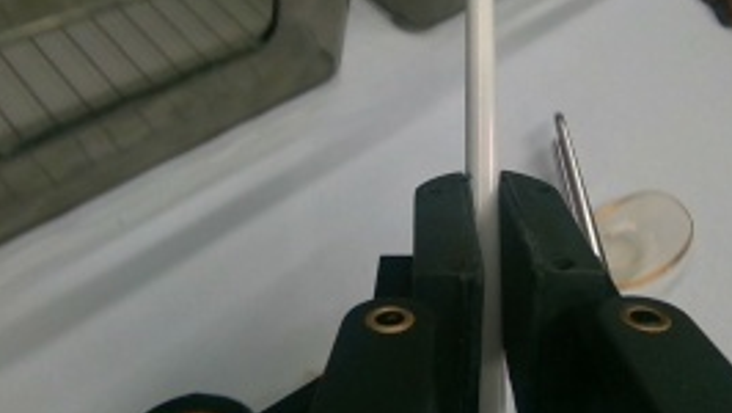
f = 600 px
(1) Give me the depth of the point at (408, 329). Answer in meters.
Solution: The range from the camera to the point at (408, 329) is 0.067m.
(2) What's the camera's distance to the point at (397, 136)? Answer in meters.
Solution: Seen from the camera, the point at (397, 136) lies at a depth of 0.211m.
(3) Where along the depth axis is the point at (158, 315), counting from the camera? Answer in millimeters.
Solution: Looking through the camera, the point at (158, 315) is about 164mm away.
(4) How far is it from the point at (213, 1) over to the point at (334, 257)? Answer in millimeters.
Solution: The real-world distance between the point at (213, 1) and the point at (334, 257) is approximately 116mm.
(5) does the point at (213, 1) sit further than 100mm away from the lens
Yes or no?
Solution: yes
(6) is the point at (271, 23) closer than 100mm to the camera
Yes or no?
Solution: no
